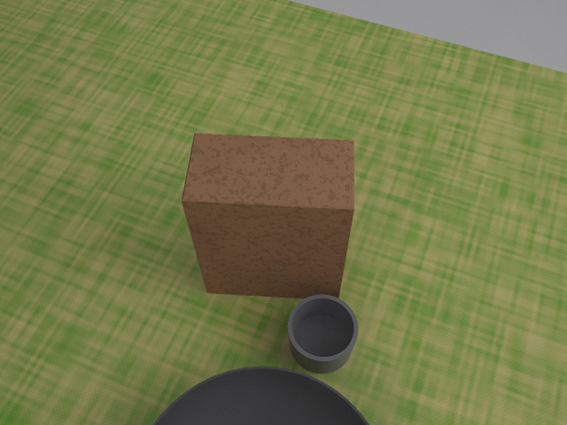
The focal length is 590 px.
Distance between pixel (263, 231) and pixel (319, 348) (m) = 0.080
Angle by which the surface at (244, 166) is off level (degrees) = 0
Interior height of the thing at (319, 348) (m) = 0.020
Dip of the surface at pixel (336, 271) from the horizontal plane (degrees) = 90
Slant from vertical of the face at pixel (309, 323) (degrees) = 89
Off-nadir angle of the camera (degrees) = 33
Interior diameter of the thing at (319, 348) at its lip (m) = 0.031
